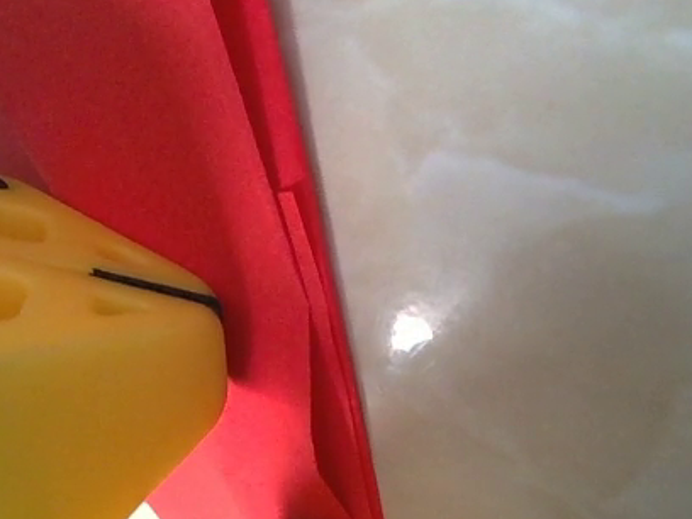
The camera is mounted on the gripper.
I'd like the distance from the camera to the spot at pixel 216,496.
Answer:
About 0.097 metres
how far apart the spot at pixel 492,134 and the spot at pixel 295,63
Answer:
About 0.023 metres
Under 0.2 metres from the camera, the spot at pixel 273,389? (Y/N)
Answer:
Y
